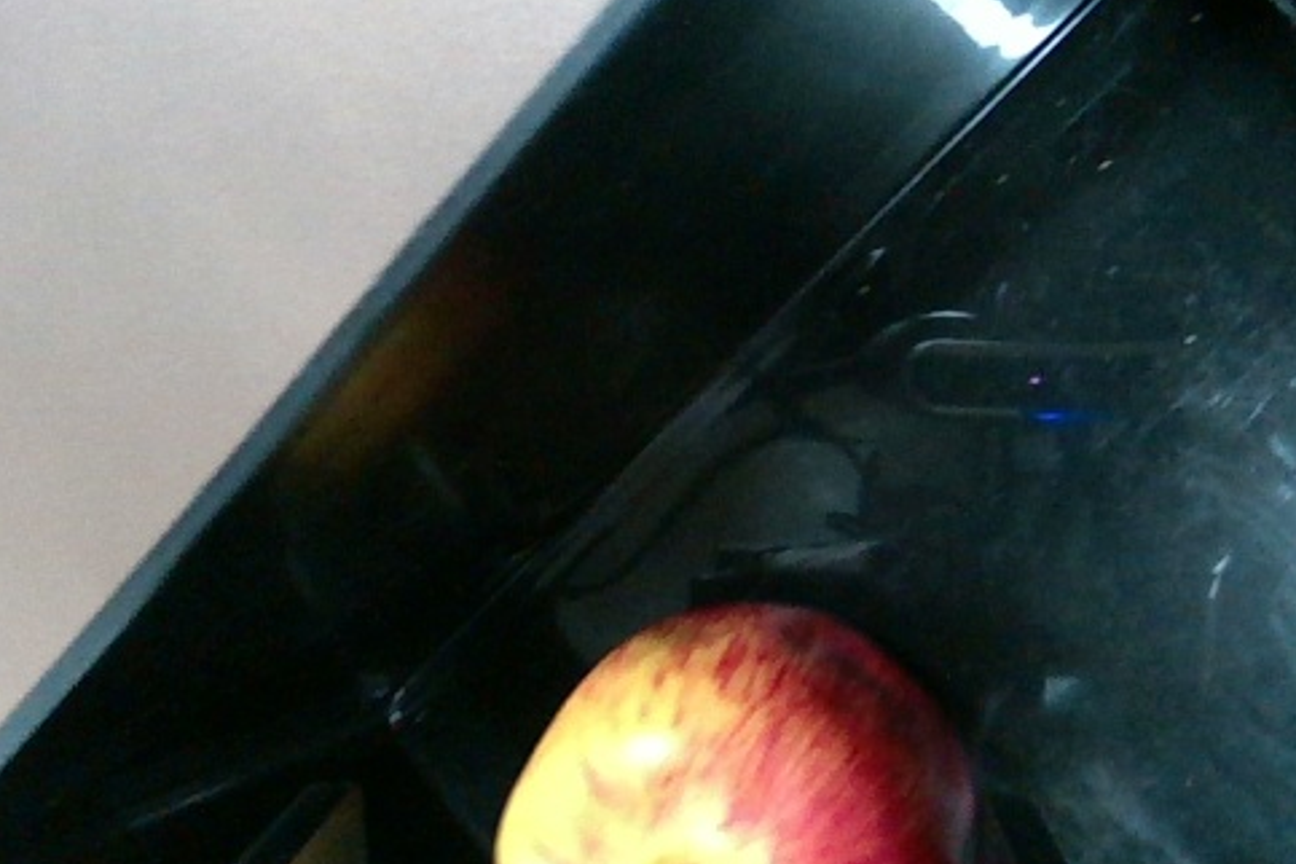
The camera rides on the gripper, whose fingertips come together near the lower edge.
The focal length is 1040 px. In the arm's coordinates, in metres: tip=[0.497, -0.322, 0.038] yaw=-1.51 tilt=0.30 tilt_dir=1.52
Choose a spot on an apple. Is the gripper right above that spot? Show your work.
Apple: pixel (731, 841)
Where the gripper would land: (670, 858)
Gap right in the picture ≈ 0.018 m
Gap up in the picture ≈ 0.015 m
Picture right, in the arm's axes = (cos(yaw), sin(yaw)) = (cos(-1.51), sin(-1.51)) = (0.061, -0.998)
Picture up, in the arm's axes = (-sin(yaw), cos(yaw)) = (0.998, 0.061)
Move = gap right × picture right + gap up × picture up = 0.018 × (0.061, -0.998) + 0.015 × (0.998, 0.061) = (0.016, -0.017) m
Target = tip + move = (0.497, -0.322) + (0.016, -0.017) = (0.513, -0.339) m
Distance to move = √(0.016² + (-0.017)²) = 0.023 m
Lined up (within 0.02 m)? 0.023 ≥ 0.02, so no
